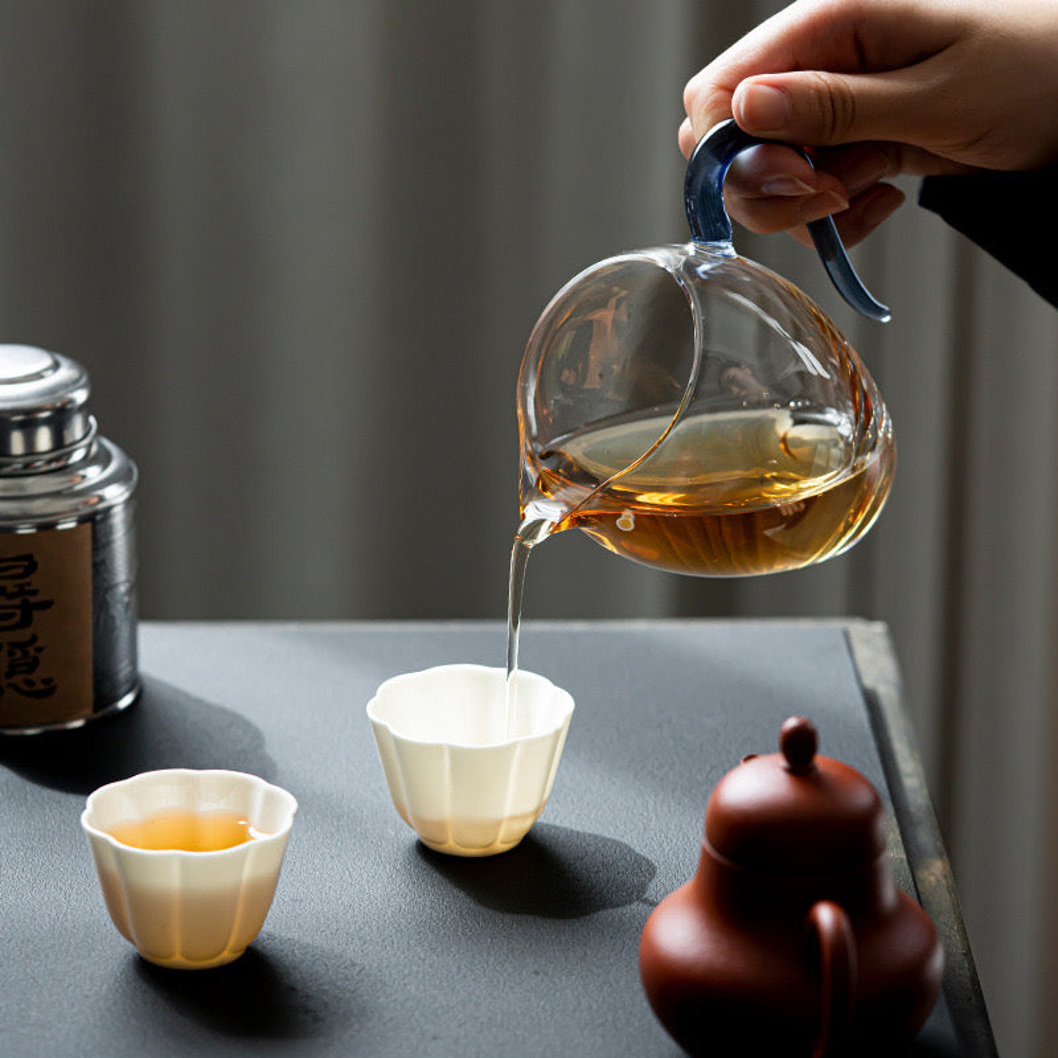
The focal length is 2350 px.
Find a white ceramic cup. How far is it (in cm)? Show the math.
Location: (184, 880)
Edge pixels: (158, 962), (218, 771)
Size in the image = sqrt((218 - 158)**2 + (962 - 771)**2) = 200 px
Actual size ~ 5.4 cm
Depth = focal length * actual size / size in the image = 2350 * 5.4 / 200 = 63.5 cm
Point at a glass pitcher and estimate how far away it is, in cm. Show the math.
Location: (704, 402)
Edge pixels: (624, 255), (787, 569)
Size in the image = sqrt((787 - 624)**2 + (569 - 255)**2) = 354 px
Actual size ~ 10.1 cm
Depth = focal length * actual size / size in the image = 2350 * 10.1 / 354 = 67.0 cm
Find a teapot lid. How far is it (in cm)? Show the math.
Location: (795, 811)
Edge pixels: (709, 804), (884, 817)
Size in the image = sqrt((884 - 709)**2 + (817 - 804)**2) = 175 px
Actual size ~ 4.3 cm
Depth = focal length * actual size / size in the image = 2350 * 4.3 / 175 = 57.7 cm
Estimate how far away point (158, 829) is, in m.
0.67
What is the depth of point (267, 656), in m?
0.87
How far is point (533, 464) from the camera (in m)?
0.69
